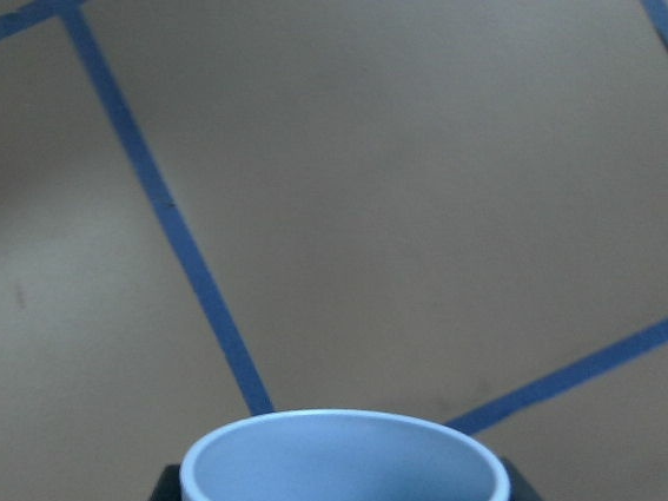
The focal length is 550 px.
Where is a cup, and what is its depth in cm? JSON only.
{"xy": [331, 486], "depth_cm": 16.3}
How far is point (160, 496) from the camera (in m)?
0.13
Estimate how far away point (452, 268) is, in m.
0.24
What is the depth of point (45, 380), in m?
0.23
